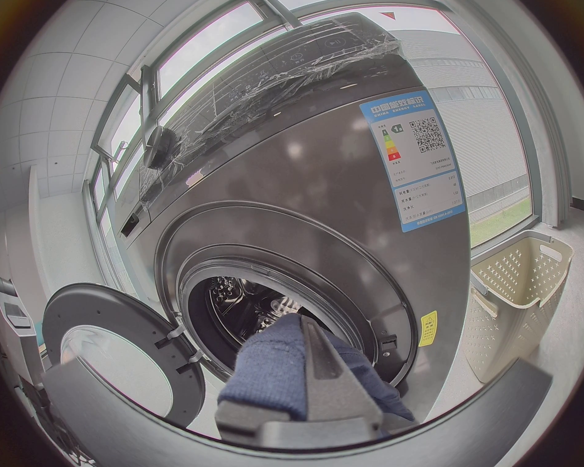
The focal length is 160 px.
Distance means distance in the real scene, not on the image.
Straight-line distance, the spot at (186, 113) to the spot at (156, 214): 5.9 inches.
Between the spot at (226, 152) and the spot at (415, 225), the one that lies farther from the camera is the spot at (226, 152).
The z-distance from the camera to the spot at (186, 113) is 5.7 inches.
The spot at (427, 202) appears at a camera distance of 4.0 inches.
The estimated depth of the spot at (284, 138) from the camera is 4.8 inches.
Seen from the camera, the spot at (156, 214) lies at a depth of 7.7 inches.
